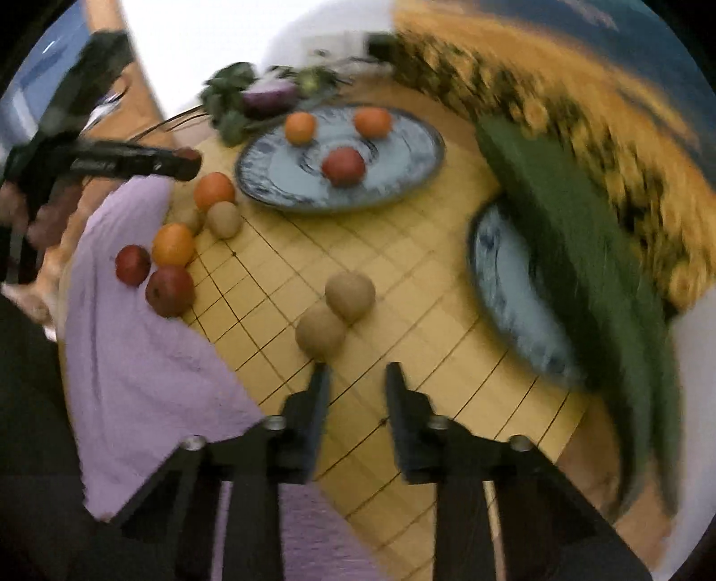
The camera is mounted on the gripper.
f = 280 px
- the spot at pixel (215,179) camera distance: 6.8 in
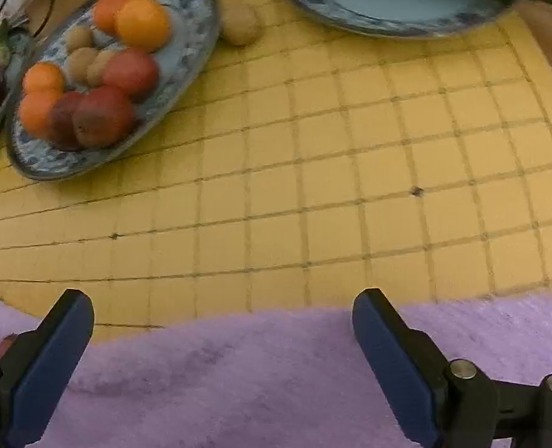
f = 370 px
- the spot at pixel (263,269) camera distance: 5.9 in
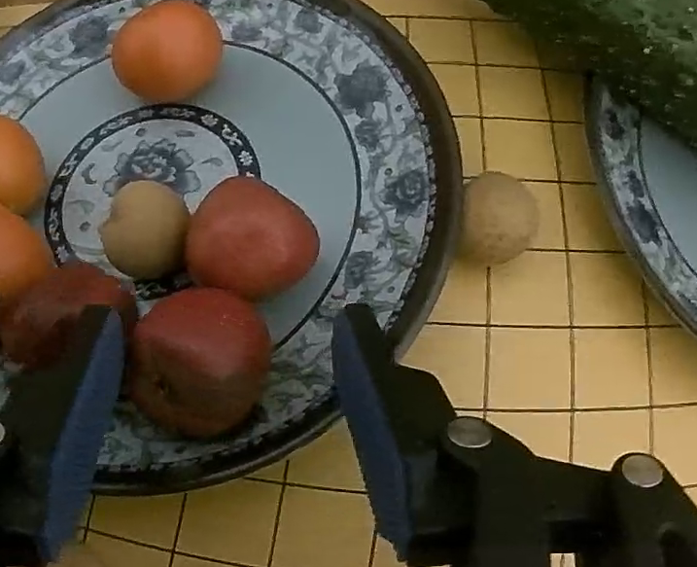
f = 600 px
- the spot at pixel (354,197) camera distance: 6.5 in
